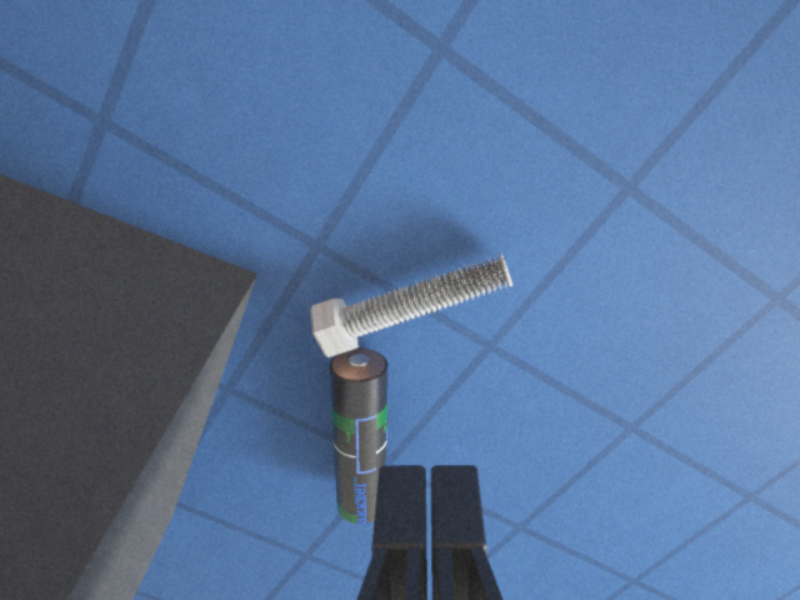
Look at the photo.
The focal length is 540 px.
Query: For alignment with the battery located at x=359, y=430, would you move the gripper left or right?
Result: left
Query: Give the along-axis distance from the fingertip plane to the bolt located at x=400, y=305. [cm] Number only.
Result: 4.0
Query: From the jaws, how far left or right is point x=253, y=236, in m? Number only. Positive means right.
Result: -0.040
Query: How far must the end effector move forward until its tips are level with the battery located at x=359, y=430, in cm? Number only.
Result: 3.5
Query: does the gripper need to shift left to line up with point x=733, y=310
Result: No.
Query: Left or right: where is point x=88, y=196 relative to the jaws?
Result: left
